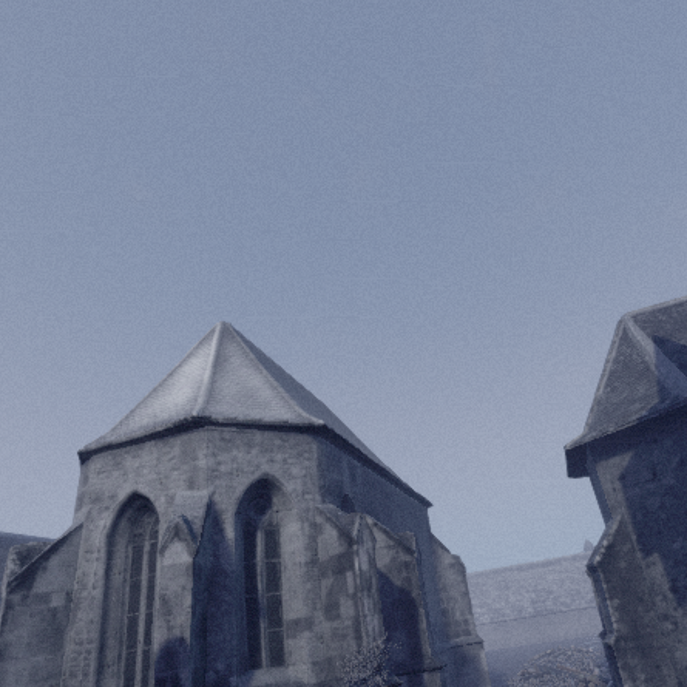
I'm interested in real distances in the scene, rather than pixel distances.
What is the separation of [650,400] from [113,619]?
13348 millimetres

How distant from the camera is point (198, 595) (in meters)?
8.23

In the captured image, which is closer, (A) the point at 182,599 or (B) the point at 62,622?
(A) the point at 182,599

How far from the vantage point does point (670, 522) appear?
36.5ft

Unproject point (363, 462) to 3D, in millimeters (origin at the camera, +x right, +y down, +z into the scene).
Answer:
(602, 3453, 13762)

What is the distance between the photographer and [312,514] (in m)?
10.4

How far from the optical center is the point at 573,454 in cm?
1428

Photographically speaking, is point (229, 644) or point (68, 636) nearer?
point (229, 644)

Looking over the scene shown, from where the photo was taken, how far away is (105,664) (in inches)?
353

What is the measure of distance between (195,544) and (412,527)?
10319 mm

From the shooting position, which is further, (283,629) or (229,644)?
(283,629)

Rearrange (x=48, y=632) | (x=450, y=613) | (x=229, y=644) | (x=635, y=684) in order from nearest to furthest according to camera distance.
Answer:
(x=229, y=644)
(x=48, y=632)
(x=635, y=684)
(x=450, y=613)

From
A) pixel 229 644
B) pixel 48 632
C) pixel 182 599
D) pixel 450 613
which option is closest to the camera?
pixel 182 599

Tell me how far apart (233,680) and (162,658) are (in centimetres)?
162

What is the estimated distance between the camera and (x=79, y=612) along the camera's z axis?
935 centimetres

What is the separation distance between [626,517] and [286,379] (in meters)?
10.9

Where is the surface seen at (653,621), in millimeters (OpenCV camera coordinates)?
(7689, 6929, 10937)

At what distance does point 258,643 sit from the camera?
906 centimetres

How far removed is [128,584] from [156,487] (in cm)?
194

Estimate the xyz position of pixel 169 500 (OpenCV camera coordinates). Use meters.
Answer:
(-3.41, 3.18, 9.92)

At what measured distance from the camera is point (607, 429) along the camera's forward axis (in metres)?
12.6

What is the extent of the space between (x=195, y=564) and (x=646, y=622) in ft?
35.4

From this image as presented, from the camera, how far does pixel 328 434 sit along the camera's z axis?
39.0 ft
